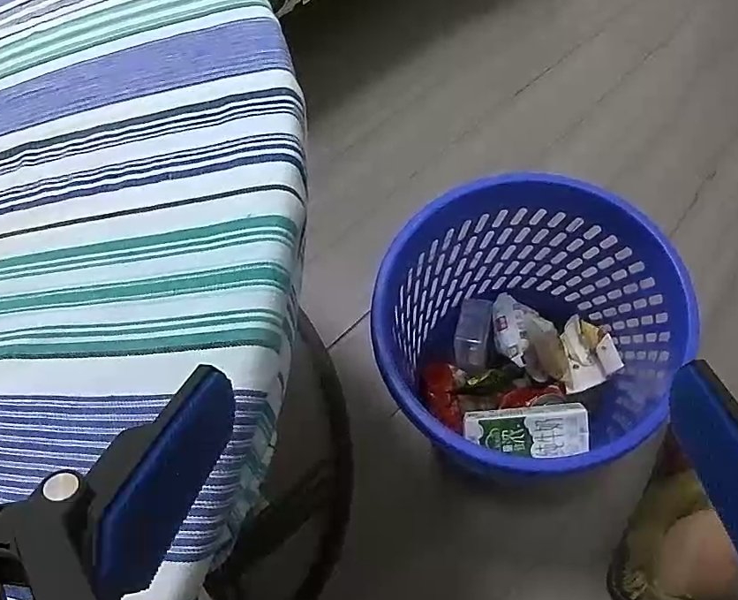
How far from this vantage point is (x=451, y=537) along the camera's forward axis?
22.54 inches

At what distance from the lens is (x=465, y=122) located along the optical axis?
844mm

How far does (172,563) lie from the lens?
14.5 cm

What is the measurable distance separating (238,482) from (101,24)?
30.4 centimetres

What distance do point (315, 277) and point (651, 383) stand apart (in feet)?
1.526

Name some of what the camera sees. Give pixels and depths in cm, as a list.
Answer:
- blue perforated waste basket (420,269): 48.8 cm

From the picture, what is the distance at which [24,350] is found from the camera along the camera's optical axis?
18.4cm

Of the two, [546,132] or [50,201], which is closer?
[50,201]

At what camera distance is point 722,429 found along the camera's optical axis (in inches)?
3.28

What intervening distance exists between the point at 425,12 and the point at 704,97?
590 millimetres

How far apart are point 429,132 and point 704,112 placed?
51.3cm

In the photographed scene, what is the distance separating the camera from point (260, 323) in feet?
0.594

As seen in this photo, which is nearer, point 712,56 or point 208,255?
point 208,255

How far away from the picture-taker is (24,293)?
0.197 metres

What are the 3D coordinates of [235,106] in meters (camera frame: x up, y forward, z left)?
(0.086, 0.233, 0.064)

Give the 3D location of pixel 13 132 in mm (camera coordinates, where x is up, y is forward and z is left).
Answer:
(86, 254, 210)

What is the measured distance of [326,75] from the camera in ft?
3.061
